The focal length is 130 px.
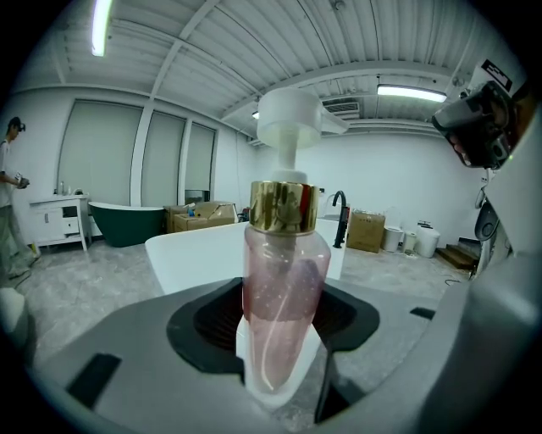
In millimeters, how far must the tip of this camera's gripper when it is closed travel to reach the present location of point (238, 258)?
364

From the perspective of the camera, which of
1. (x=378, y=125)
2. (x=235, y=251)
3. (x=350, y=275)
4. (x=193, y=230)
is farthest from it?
(x=378, y=125)

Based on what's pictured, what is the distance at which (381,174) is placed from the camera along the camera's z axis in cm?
239.9

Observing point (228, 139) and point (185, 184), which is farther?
point (228, 139)

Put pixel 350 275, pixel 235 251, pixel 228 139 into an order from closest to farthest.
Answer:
pixel 235 251, pixel 350 275, pixel 228 139

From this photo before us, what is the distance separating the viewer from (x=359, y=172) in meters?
2.683

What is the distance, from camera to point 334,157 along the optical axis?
2.962 metres

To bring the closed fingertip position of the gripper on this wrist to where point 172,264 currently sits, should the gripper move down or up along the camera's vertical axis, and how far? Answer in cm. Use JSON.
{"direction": "down", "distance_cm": 9.8}

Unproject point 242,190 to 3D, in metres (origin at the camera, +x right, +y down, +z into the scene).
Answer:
(-0.941, -0.816, 3.992)

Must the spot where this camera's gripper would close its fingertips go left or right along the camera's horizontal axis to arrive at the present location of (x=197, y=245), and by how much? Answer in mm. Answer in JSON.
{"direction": "left", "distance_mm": 334}

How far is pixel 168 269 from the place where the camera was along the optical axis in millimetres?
300

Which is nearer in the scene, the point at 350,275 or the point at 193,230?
the point at 193,230

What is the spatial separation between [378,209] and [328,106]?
256.6 cm

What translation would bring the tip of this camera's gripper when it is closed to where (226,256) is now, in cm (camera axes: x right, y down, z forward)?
(-17.4, 9.5, 33.2)

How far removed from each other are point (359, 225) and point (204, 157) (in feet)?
12.664

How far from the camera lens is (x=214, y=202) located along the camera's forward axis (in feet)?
7.158

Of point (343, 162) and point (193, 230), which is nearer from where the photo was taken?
point (193, 230)

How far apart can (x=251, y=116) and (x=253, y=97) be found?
2.878 feet

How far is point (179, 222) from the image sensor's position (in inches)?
63.36

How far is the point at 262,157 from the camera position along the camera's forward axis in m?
4.157

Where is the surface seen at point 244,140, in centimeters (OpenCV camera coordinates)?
(-90.1, -245.5, 376.6)

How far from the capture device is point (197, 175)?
293.2 centimetres

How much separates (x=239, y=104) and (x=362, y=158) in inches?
124.53

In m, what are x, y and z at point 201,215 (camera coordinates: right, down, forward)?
(-1.063, -0.001, 1.804)

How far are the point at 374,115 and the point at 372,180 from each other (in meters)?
1.679

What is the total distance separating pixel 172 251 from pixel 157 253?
5.9 cm

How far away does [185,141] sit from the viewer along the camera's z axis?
94.45 inches
